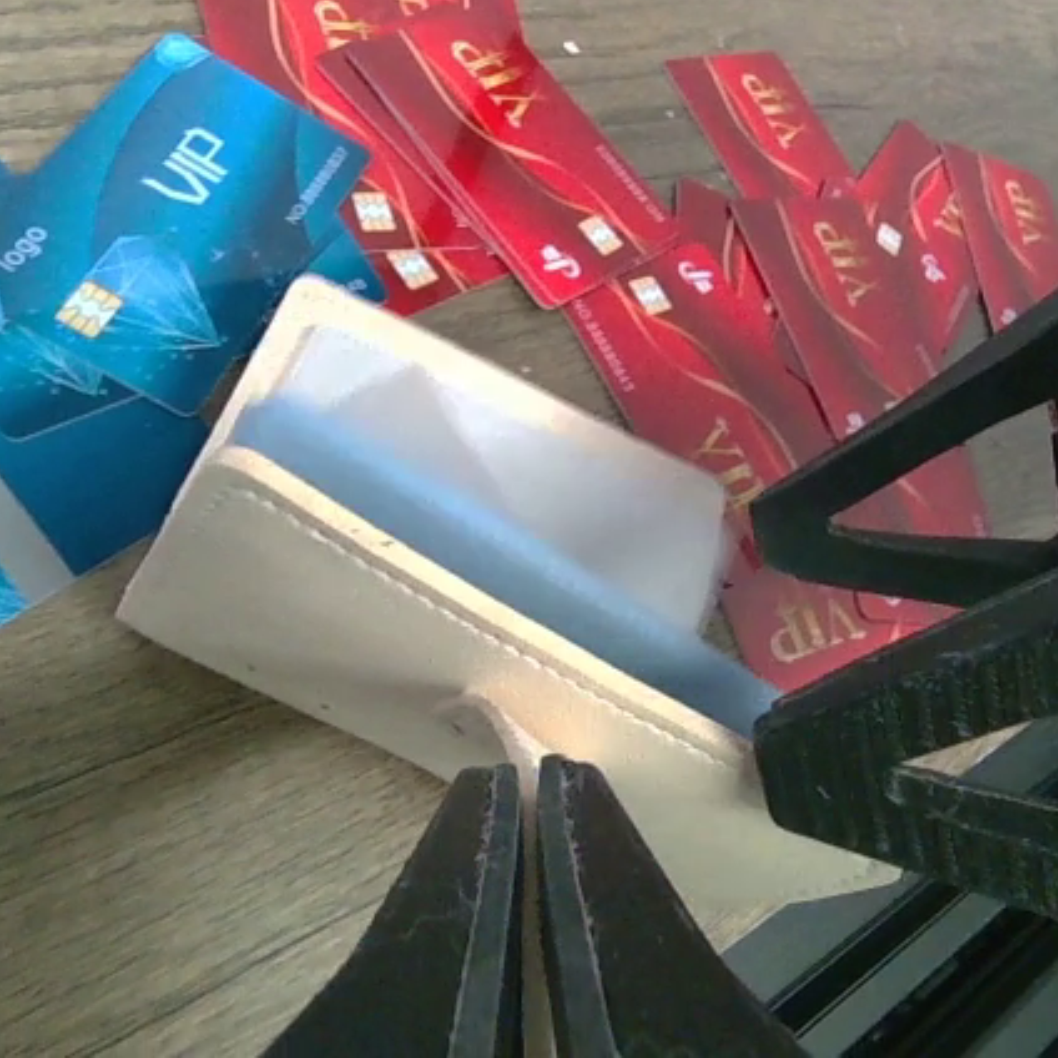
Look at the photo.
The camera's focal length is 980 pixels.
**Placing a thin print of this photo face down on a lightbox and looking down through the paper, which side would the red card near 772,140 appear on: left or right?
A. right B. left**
B

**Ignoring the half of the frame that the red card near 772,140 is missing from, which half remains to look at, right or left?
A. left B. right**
B

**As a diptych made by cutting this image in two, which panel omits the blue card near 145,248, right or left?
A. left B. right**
B

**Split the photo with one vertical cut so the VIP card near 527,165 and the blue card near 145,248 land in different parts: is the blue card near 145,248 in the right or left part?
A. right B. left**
B

